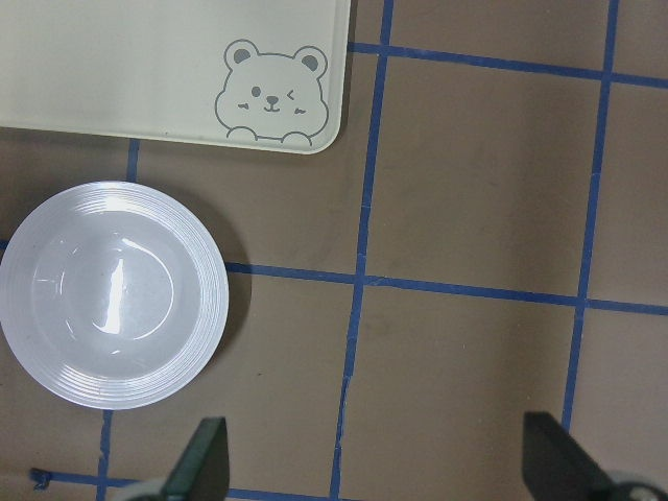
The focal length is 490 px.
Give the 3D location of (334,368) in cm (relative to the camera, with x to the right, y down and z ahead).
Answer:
(-0.2, 12.4, 51.0)

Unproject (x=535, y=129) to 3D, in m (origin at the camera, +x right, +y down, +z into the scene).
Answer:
(0.209, -0.126, 0.507)

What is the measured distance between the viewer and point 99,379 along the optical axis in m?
0.481

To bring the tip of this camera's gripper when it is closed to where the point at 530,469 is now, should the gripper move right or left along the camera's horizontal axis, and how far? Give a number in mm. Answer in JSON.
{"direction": "right", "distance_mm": 45}

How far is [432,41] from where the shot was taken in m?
0.502

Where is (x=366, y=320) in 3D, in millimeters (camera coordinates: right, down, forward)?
(32, 74, 509)

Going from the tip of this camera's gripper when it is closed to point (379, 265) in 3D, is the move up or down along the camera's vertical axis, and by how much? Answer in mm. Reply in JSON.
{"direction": "up", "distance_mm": 42}

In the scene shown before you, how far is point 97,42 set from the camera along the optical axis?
0.491m

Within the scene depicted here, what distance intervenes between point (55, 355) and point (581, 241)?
549 millimetres

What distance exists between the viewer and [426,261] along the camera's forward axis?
509mm

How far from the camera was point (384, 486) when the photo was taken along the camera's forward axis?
1.691 feet

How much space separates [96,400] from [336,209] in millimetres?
305

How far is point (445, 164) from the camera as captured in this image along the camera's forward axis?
50.6cm

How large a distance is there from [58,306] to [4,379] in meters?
0.106

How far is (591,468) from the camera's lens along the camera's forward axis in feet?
0.371

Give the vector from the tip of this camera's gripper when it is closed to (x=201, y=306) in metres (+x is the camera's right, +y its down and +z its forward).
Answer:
(-0.145, -0.002, 0.321)

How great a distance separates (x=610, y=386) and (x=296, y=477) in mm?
348

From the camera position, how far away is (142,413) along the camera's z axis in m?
0.508

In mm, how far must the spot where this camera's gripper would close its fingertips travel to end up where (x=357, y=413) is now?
370

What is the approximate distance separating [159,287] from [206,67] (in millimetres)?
230

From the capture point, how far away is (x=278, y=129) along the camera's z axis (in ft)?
1.634

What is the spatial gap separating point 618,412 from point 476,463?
0.533ft
